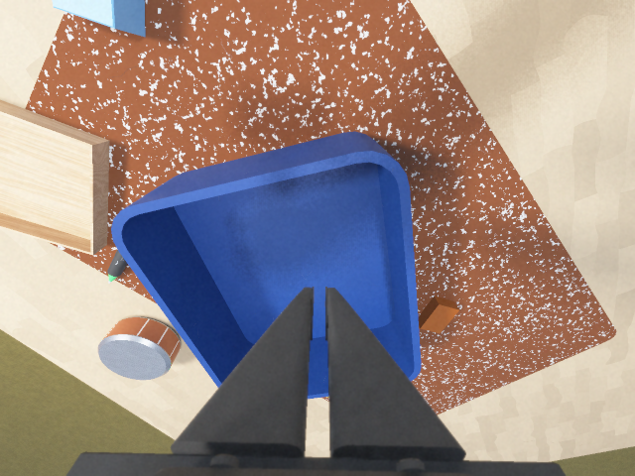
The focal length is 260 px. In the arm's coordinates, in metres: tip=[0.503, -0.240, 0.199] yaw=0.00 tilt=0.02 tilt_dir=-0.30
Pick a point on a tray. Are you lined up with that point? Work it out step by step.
Tray: pixel (53, 180)
Going straight down, the gripper lands at: (318, 182)
Offset right in the picture ≈ -0.241 m
Offset up in the picture ≈ 0.000 m
Picture right, in the arm's axes = (cos(yaw), sin(yaw)) = (cos(0.00), sin(0.00)) = (1.000, 0.000)
Picture up, in the arm's axes = (-sin(yaw), cos(yaw)) = (0.000, 1.000)
Move = offset right * picture right + offset up * picture up = -0.241 * (1.000, 0.000) + 0.000 * (0.000, 1.000) = (-0.241, 0.000) m
Goal = tip + move = (0.503, -0.240) + (-0.241, 0.000) = (0.262, -0.240) m
Distance to move = sqrt((-0.241)^2 + 0.000^2) = 0.241 m
Lined up (within 0.02 m)? 0.241 >= 0.02, so no
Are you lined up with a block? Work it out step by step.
Block: pixel (438, 314)
Going straight down, the gripper lands at: (318, 182)
Offset right in the picture ≈ 0.142 m
Offset up in the picture ≈ -0.156 m
Picture right, in the arm's axes = (cos(yaw), sin(yaw)) = (cos(0.00), sin(0.00)) = (1.000, 0.000)
Picture up, in the arm's axes = (-sin(yaw), cos(yaw)) = (0.000, 1.000)
Move = offset right * picture right + offset up * picture up = 0.142 * (1.000, 0.000) + (-0.156) * (0.000, 1.000) = (0.142, -0.156) m
Goal = tip + move = (0.503, -0.240) + (0.142, -0.156) = (0.645, -0.396) m
Distance to move = sqrt(0.142^2 + (-0.156)^2) = 0.211 m
Lined up (within 0.02 m)? 0.211 >= 0.02, so no
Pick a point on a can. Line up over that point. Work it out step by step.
Can: pixel (139, 348)
Going straight down, the gripper lands at: (318, 182)
Offset right in the picture ≈ -0.208 m
Offset up in the picture ≈ -0.191 m
Picture right, in the arm's axes = (cos(yaw), sin(yaw)) = (cos(0.00), sin(0.00)) = (1.000, 0.000)
Picture up, in the arm's axes = (-sin(yaw), cos(yaw)) = (0.000, 1.000)
Move = offset right * picture right + offset up * picture up = -0.208 * (1.000, 0.000) + (-0.191) * (0.000, 1.000) = (-0.208, -0.191) m
Goal = tip + move = (0.503, -0.240) + (-0.208, -0.191) = (0.295, -0.431) m
Distance to move = sqrt((-0.208)^2 + (-0.191)^2) = 0.282 m
Already lined up (within 0.02 m)? 0.282 >= 0.02, so no
